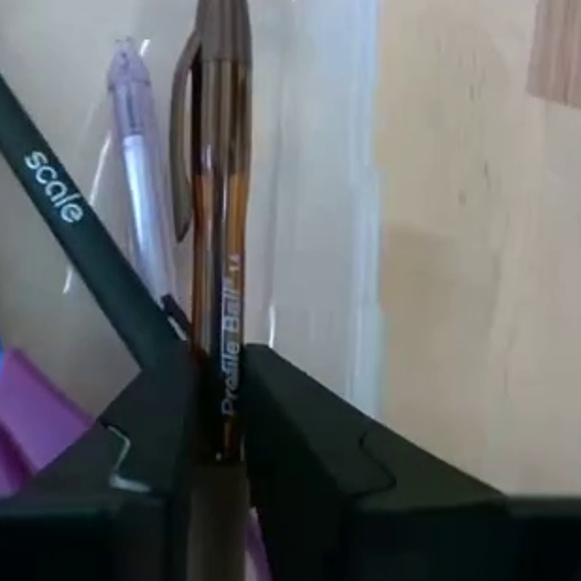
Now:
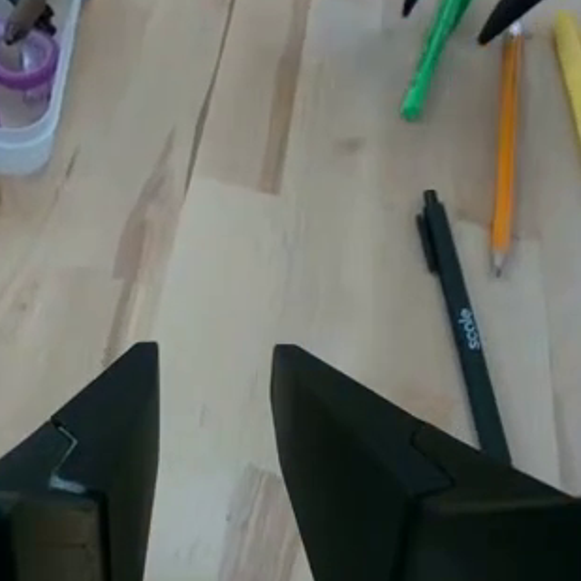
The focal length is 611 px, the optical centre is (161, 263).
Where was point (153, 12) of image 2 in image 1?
[502, 286]
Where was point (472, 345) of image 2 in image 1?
out of view
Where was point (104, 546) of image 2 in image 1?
on the gripper
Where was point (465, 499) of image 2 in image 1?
on the gripper
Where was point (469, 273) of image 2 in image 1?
out of view
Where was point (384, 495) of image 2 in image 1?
on the gripper
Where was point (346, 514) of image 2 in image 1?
on the gripper
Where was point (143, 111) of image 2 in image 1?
out of view
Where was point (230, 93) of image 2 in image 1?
out of view
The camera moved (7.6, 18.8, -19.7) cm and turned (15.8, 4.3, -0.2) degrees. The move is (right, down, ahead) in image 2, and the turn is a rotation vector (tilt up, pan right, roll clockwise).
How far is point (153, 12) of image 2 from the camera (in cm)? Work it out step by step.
Match in image 1: (502, 286)
Lens distortion: small
Without the rotation = (502, 286) rotated by (-15.8, -4.3, 0.2) degrees = (459, 458)
Disparity in y = 458 - 12 = 446 px
Pixels from centre = 458 - 263 = 195 px
Depth = (focal length × move down - pixels from centre × move ahead) / disparity = (611 × 18.8 - 195 × (-19.7)) / 446 = (11486.8 - (-3841.5)) / 446 = 15328.3 / 446 = 34.4 cm
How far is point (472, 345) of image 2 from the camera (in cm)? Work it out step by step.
Match in image 1: out of view, so can't triangulate
Estimated depth ≈ 26.1 cm
